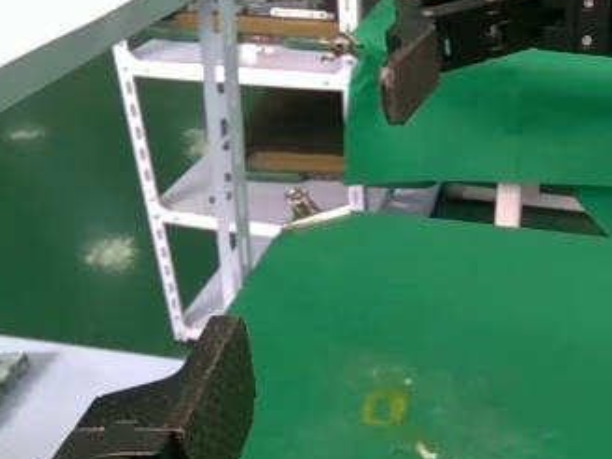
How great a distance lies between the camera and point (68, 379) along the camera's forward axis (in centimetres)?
86.2

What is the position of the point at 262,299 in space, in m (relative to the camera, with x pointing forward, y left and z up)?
(0.745, 0.036, -0.064)

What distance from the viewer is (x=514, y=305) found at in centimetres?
72.2

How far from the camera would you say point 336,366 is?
658 mm

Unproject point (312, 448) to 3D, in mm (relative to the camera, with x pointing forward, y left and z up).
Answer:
(581, -6, -157)

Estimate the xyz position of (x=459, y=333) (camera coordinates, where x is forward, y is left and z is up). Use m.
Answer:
(0.689, -0.134, -0.090)

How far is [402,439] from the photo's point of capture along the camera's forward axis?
0.58 meters

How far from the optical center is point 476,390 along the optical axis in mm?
626

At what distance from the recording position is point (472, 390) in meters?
0.63

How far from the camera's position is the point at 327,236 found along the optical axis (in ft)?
2.75

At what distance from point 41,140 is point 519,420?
2791 mm

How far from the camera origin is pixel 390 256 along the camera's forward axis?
80.1 centimetres

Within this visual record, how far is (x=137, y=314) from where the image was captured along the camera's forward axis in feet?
7.34
